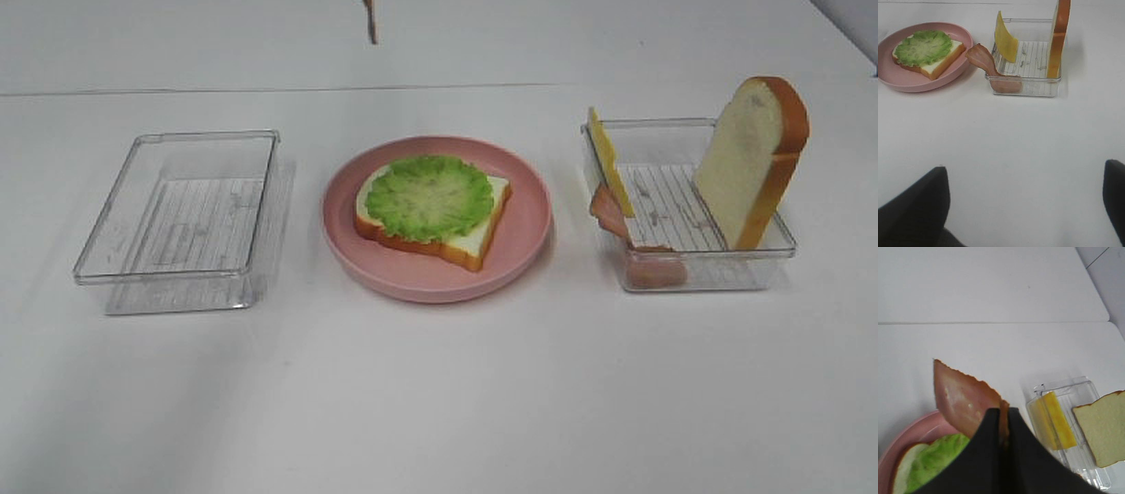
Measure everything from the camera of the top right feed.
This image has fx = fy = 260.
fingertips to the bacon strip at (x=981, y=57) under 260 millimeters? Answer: no
